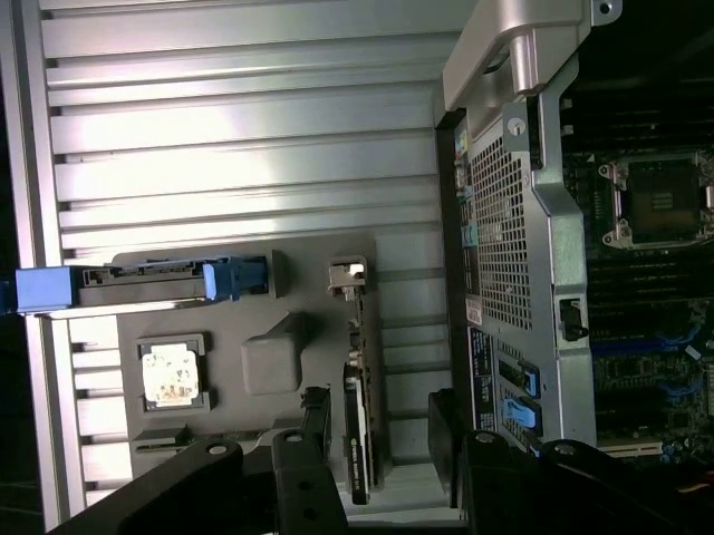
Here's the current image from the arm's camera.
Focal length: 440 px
<question>Estimate the camera's range to point (54, 243). (in cm)</question>
<answer>about 37 centimeters</answer>
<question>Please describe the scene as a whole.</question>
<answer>A dark grey tray holding several computer parts, including a processor and an upright circuit card, rests on a shiny, ribbed metallic surface. To the right stands an open metal computer chassis with a perforated panel and a circuit board inside. Black gripper parts extend into view along the bottom edge.</answer>
<question>Say the depth of the point at (359, 440). (in cm)</question>
<answer>about 29 centimeters</answer>
<question>What distance separates point (401, 243) from the camera, in cm?</question>
<answer>about 37 centimeters</answer>
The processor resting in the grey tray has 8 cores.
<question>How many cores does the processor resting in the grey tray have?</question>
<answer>8 cores.</answer>
<question>From this vantage point, how far off is point (686, 266), in cm?</question>
<answer>about 35 centimeters</answer>
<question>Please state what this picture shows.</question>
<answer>The picture shows computer components held on a dark grey tray over a ribbed metallic surface, beside an open computer chassis, with black gripper parts at the lower edge.</answer>
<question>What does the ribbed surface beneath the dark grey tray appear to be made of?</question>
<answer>Bare, silvery metal.</answer>
